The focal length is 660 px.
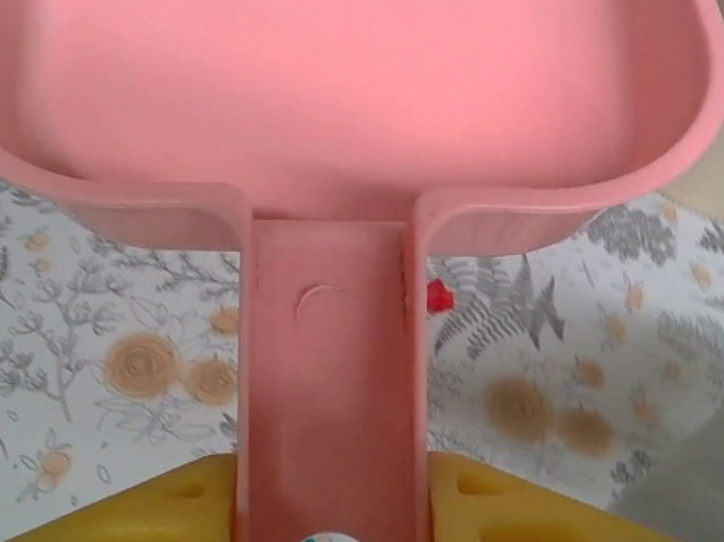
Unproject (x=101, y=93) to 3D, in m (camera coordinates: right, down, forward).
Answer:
(-0.054, -0.037, 0.130)

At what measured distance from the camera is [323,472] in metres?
0.086

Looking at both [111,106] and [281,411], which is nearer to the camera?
[281,411]

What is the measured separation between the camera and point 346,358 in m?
0.090

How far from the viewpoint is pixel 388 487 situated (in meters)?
0.085

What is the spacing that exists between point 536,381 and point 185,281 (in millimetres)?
221

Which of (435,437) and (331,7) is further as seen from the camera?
(435,437)

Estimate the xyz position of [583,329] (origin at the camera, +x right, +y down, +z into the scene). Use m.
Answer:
(0.142, 0.038, 0.433)

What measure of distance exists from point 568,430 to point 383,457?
33.2 centimetres

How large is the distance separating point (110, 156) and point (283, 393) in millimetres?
68

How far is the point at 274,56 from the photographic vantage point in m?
0.135

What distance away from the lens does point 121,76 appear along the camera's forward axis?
0.430 ft

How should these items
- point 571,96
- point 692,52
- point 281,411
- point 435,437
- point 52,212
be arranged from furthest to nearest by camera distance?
point 52,212
point 435,437
point 571,96
point 692,52
point 281,411

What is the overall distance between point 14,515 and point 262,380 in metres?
0.282

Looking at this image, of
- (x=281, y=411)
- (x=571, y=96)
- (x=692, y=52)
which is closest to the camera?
(x=281, y=411)

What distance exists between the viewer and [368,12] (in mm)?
140

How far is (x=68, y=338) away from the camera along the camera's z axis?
356mm

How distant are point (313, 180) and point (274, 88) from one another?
2.2 cm

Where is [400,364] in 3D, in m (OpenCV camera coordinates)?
(0.005, 0.013, 0.090)

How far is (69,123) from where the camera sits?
127 mm

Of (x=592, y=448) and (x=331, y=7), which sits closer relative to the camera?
(x=331, y=7)

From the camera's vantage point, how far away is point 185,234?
10.2 cm

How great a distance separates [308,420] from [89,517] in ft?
0.095
